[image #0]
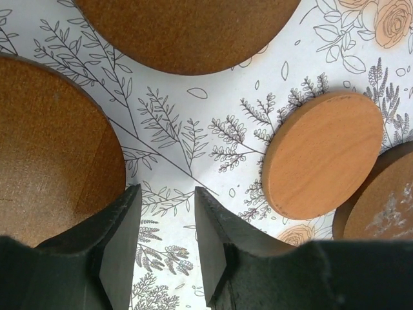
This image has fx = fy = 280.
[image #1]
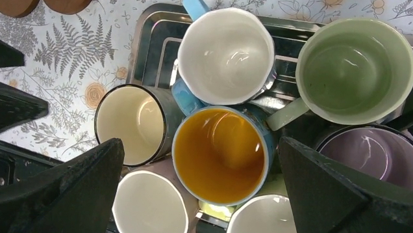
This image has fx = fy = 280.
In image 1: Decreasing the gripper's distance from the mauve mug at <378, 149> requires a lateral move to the right.
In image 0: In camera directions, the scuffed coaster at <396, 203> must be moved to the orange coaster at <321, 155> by 3.2 in to the left, 1.5 in up and 1.6 in back.
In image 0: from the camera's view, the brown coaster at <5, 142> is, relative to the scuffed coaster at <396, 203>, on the left.
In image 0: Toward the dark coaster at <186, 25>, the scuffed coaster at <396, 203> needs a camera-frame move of 6.7 in to the left, 3.5 in up and 4.0 in back.
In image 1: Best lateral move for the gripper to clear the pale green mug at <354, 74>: left.
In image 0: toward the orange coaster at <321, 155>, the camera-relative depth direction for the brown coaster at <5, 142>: farther
